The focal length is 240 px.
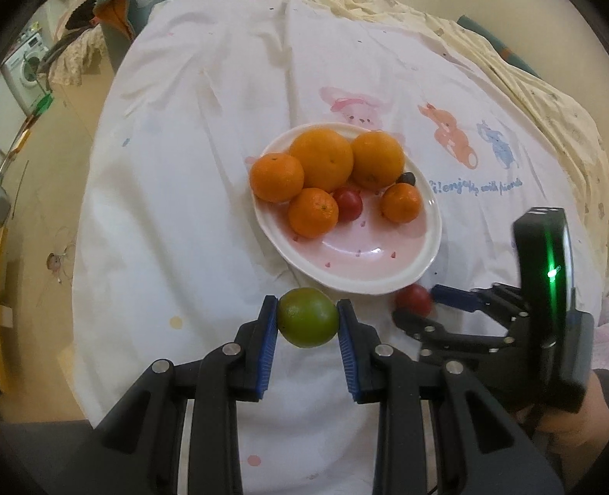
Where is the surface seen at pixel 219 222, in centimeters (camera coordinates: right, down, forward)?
(-7.3, -2.1, 19.5)

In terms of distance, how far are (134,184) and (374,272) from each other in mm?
233

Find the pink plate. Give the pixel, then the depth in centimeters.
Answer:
(390,283), 19.4 centimeters

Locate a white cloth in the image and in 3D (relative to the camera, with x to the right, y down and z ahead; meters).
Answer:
(181,213), at (-0.105, -0.029, 0.183)

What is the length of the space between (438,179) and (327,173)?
0.560ft

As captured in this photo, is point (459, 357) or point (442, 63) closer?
point (459, 357)

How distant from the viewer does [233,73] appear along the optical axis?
0.861 ft

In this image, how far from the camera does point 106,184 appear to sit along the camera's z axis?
0.554 ft

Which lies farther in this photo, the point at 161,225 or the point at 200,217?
the point at 200,217

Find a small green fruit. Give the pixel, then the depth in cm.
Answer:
[307, 322], 10.6 cm

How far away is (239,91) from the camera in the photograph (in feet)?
0.826

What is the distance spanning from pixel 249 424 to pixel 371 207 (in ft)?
0.777

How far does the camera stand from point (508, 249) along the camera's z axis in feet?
0.838

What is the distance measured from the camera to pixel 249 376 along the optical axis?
0.069 metres

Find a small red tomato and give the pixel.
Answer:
(348, 205)

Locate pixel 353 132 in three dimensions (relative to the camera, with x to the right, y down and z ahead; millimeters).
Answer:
(59, -137, 256)

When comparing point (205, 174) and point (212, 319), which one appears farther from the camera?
point (205, 174)

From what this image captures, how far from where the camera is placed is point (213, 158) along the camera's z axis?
21.3 centimetres

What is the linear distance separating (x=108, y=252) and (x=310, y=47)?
445 mm

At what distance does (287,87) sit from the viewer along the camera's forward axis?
0.878 ft

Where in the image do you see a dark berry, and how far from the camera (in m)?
(408, 178), 0.235 m

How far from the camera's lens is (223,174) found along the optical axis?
0.210 m
